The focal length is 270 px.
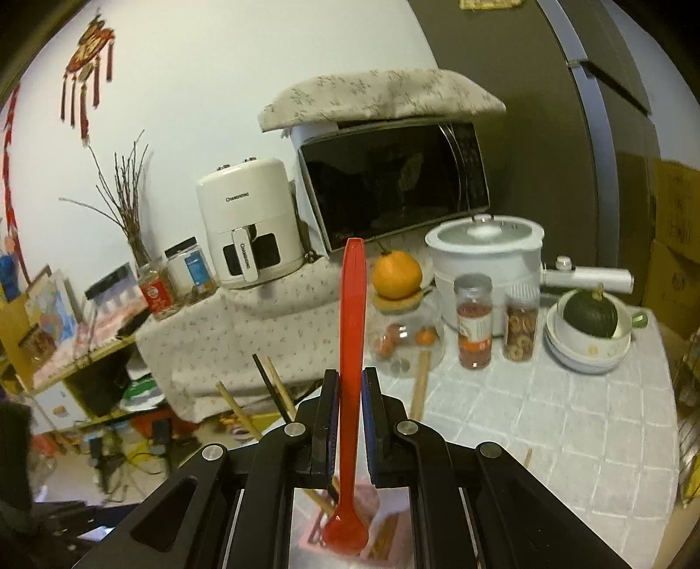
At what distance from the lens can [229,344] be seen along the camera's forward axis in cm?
61.7

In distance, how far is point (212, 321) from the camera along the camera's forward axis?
23.42 inches

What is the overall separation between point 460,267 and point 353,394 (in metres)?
0.358

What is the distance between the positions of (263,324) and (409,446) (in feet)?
1.997

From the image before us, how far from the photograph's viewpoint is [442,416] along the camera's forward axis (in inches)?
13.57

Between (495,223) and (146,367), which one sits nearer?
(495,223)

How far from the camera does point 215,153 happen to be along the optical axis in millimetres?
669

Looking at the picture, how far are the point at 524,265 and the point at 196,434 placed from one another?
102.9 cm

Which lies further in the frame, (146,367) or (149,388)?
(146,367)

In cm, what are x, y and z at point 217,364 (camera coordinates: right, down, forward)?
(-34.4, 14.6, 62.1)

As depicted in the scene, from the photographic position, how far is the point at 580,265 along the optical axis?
1.782ft

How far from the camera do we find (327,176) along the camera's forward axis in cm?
50.2

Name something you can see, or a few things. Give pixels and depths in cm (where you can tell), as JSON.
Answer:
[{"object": "white pot", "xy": [490, 254], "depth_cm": 37.0}, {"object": "holder", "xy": [393, 543]}, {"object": "red spoon", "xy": [352, 350], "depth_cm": 11.8}, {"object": "green squash", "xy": [590, 315]}]

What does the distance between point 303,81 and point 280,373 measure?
0.675 meters

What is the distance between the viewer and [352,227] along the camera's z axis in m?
0.560

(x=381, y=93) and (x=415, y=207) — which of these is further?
(x=415, y=207)

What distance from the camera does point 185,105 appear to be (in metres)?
0.565

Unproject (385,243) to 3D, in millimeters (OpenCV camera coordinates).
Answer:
(81, -155, 634)
